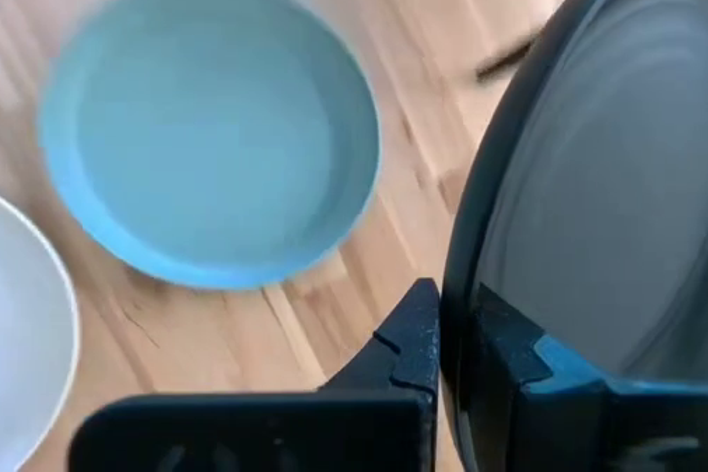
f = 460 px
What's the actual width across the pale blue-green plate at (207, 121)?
0.188 m, roughly.
